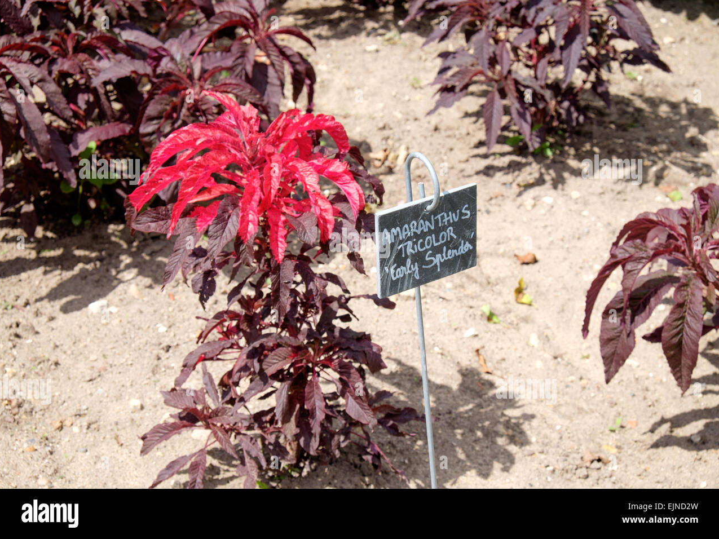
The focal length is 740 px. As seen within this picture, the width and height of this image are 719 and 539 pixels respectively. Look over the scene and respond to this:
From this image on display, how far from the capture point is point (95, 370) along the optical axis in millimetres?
3317

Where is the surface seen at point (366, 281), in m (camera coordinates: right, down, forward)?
(0.04, 0.06, 3.85)

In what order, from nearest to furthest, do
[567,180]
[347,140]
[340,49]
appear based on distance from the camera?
1. [347,140]
2. [567,180]
3. [340,49]

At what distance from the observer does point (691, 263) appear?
280 centimetres

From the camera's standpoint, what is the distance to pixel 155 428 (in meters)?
2.62

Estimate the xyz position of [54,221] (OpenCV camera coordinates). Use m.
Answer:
(-1.66, -0.26, 4.04)

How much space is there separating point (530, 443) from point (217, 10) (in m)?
2.70

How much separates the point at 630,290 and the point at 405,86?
9.08 ft

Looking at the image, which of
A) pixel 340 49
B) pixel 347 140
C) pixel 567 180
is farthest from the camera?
pixel 340 49

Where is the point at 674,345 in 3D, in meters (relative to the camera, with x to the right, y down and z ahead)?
(1.15, 0.28, 2.71)

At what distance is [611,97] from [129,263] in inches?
134

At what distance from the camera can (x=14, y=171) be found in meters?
3.81

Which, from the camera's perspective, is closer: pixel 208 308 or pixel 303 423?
pixel 303 423

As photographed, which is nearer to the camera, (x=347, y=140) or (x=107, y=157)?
(x=347, y=140)

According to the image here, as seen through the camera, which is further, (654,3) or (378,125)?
(654,3)

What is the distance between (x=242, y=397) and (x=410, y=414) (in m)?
0.64

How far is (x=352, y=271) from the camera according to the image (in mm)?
3869

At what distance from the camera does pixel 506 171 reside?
14.8 ft

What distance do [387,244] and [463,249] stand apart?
0.34 m

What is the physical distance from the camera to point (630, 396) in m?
3.39

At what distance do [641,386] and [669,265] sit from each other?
713 mm

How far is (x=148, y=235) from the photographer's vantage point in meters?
4.00

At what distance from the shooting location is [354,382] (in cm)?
252
